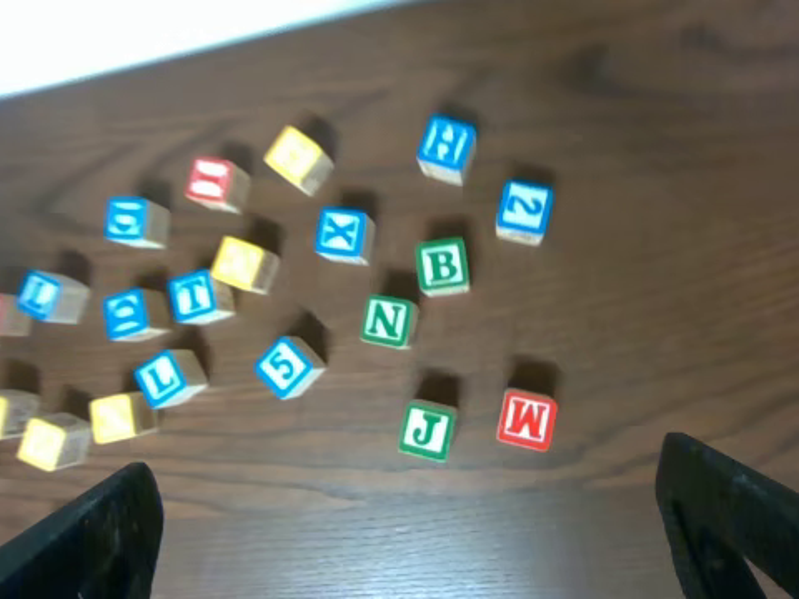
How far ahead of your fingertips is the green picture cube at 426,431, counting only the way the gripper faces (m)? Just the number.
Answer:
0.192
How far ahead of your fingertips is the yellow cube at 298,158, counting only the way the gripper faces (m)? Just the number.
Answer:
0.294
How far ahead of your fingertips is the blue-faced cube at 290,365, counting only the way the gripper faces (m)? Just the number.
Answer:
0.225
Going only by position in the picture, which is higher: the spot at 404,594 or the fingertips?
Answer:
The fingertips
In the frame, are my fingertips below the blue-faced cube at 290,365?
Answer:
Yes
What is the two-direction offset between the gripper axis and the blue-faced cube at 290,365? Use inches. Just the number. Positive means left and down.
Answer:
[2.6, 4.4]
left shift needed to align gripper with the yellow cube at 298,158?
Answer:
Yes
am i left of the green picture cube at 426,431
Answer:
Yes
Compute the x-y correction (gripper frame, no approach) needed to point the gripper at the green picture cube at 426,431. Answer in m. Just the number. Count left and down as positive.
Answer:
[-0.021, 0.139]
